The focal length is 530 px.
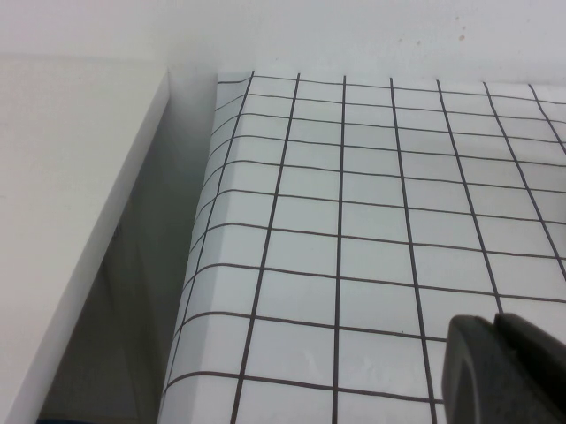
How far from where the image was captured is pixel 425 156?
46.0cm

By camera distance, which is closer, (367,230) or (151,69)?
(367,230)

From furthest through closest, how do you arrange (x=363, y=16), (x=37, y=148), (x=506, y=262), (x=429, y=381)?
(x=363, y=16), (x=37, y=148), (x=506, y=262), (x=429, y=381)

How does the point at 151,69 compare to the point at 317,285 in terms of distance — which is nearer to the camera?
the point at 317,285

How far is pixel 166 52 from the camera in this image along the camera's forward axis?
557 millimetres

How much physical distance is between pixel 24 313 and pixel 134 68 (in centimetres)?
33.1

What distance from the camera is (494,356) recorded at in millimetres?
91

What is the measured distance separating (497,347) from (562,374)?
0.01 meters

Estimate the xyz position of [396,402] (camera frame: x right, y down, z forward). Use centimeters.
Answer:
(6.1, 9.6, 28.0)

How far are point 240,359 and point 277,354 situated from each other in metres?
0.02

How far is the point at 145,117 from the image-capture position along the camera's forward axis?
49.2 cm

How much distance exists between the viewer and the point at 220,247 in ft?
1.19

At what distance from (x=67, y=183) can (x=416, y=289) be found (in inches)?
10.47

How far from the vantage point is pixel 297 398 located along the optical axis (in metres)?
0.28

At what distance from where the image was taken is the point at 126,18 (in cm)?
53.6

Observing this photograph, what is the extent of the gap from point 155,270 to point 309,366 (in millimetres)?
494

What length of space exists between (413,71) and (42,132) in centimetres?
37.0

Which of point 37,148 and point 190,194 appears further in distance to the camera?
point 190,194

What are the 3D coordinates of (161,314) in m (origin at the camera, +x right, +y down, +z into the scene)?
(-0.175, 0.141, 0.791)

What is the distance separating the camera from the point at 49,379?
1.005ft

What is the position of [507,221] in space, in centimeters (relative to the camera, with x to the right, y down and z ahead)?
(16.8, 0.2, 39.8)

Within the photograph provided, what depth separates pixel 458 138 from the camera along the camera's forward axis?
0.49 m

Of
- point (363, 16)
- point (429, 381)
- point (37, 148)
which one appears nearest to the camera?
point (429, 381)
